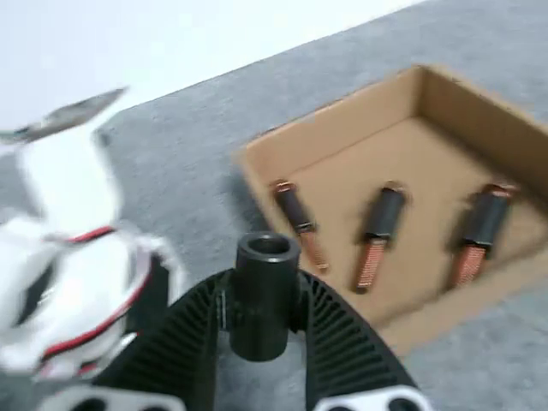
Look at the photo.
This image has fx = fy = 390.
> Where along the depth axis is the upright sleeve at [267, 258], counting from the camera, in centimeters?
11.0
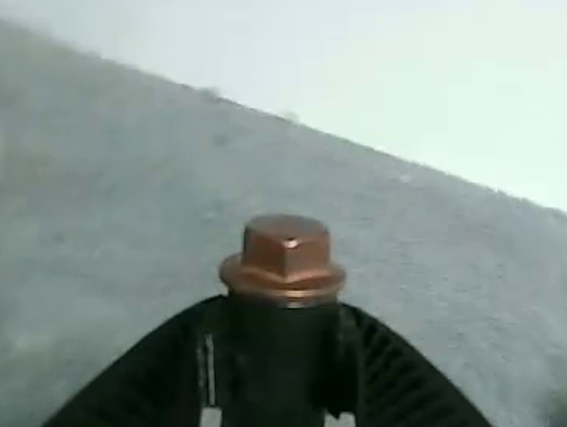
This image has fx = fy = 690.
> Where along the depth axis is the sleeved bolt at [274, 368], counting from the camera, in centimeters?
11.7
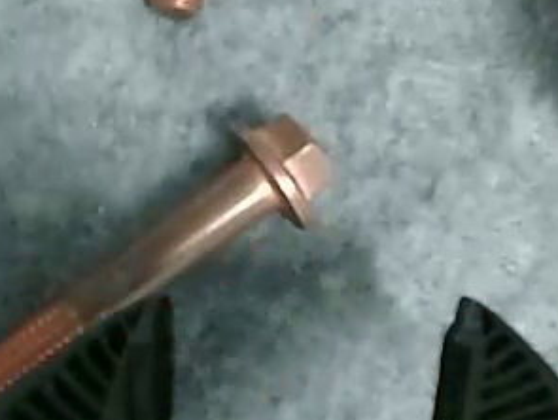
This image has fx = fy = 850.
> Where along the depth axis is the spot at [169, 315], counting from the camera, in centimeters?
12.5
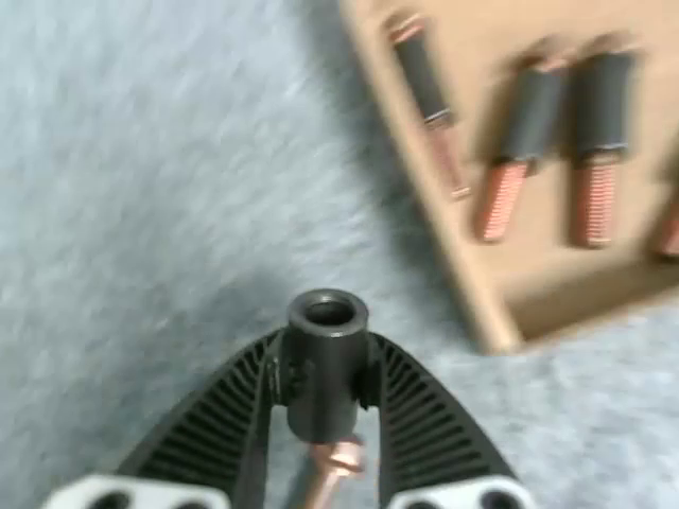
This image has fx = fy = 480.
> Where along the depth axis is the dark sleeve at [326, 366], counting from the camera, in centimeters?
11.0
